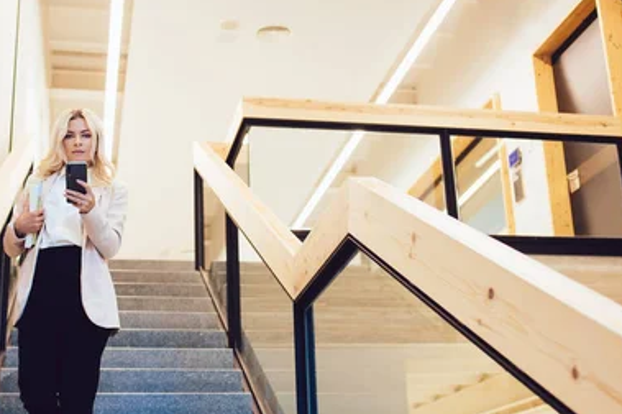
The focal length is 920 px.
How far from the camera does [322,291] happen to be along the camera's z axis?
115 inches

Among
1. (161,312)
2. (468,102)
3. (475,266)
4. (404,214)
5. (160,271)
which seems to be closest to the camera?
(475,266)

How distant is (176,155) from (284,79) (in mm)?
2648

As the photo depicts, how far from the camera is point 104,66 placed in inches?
438

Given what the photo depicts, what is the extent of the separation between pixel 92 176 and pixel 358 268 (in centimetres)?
99

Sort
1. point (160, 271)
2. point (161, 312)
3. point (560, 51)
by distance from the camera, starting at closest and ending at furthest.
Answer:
point (161, 312) → point (160, 271) → point (560, 51)

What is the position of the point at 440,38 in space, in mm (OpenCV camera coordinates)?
(1354, -1758, 9710)

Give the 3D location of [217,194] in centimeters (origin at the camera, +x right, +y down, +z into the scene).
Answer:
(-51, -7, 501)

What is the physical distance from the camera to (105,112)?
1006 centimetres

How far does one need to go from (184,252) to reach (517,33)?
9.03m

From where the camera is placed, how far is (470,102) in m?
9.09

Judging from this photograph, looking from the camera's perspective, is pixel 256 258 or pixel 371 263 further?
pixel 256 258

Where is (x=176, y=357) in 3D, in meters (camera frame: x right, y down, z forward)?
(-0.66, 0.73, 4.48)

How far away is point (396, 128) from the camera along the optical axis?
223 inches

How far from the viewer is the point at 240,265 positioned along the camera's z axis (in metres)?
4.57

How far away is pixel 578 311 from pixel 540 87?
21.8 feet

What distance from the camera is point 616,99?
625 cm

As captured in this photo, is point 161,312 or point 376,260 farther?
point 161,312

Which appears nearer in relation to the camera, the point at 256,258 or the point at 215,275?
the point at 256,258

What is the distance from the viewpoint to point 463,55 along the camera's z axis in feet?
30.6

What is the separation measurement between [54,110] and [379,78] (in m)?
4.66

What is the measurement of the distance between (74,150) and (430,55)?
7.45 metres

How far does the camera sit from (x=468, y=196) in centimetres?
580
